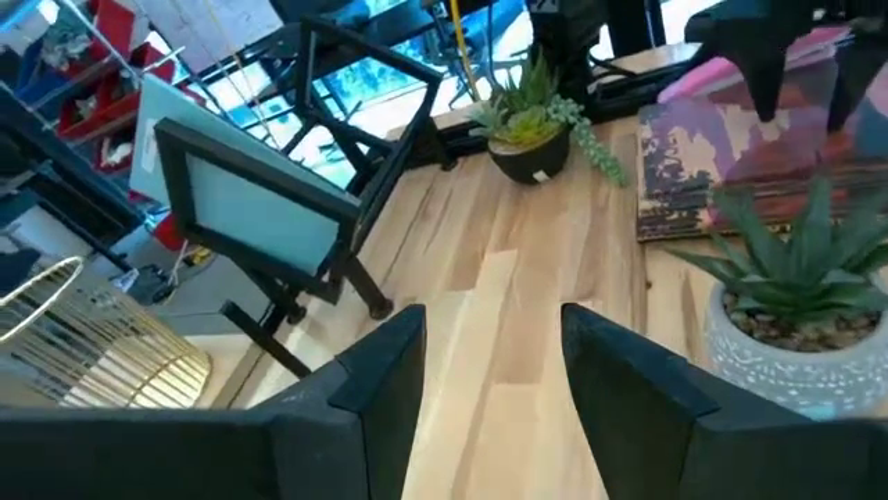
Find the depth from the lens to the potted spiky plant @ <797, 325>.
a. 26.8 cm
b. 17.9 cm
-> a. 26.8 cm
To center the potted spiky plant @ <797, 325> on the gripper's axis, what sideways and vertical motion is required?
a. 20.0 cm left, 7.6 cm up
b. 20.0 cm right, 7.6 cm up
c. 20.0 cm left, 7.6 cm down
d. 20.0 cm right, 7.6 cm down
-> d. 20.0 cm right, 7.6 cm down
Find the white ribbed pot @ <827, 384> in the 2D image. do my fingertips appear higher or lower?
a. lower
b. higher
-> b. higher
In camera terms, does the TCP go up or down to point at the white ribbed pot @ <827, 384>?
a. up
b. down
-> b. down
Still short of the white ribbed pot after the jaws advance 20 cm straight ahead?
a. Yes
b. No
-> b. No
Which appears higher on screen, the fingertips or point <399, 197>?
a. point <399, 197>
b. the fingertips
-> a. point <399, 197>
